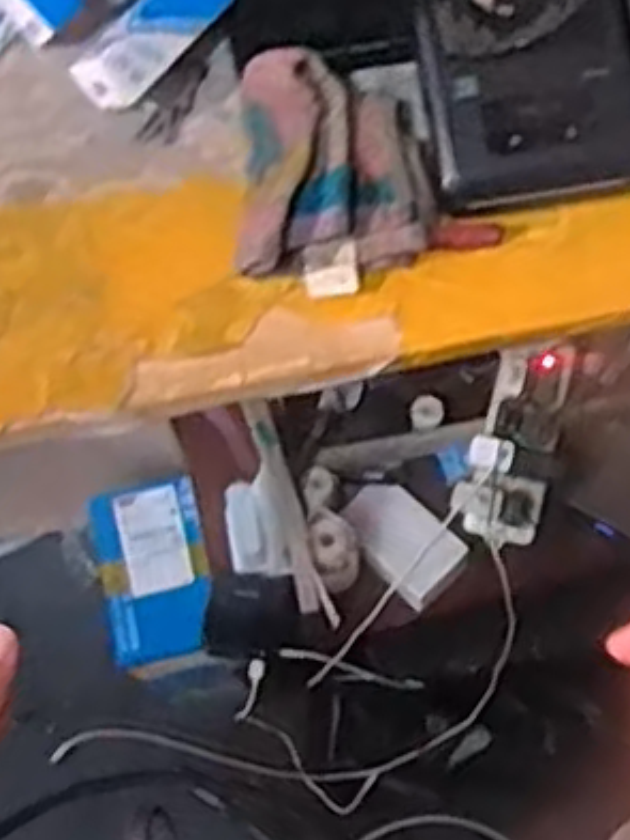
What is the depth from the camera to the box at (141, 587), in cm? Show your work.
Opposite edges: (134, 488), (174, 666)
Actual span across the view ≈ 21.2 cm
Span in pixels = √((174 − 134)² + (666 − 488)²) = 182 px
Focal length ≈ 1180 px
Distance from the camera = focal length × actual span ÷ span in pixels = 1180 × 21.2 ÷ 182 = 137.5 cm
